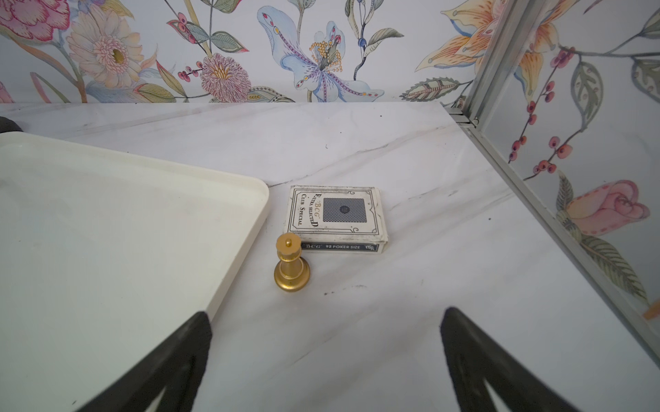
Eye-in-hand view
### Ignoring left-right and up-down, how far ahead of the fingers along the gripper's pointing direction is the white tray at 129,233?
110 mm

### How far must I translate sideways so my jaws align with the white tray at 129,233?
177 mm left

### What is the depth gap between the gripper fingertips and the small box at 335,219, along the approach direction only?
119 mm

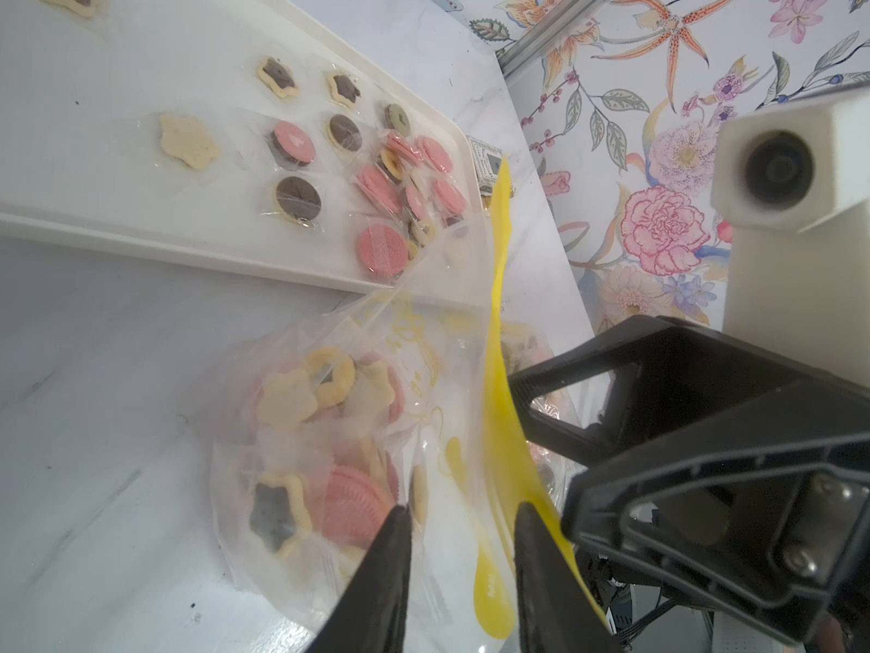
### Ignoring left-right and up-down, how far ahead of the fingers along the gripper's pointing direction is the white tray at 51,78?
149 mm

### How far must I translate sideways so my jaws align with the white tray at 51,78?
204 mm left

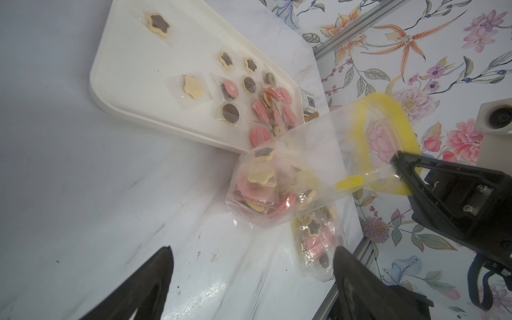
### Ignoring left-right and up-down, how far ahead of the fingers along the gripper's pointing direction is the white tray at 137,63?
172 mm

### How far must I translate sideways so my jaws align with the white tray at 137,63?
136 mm left

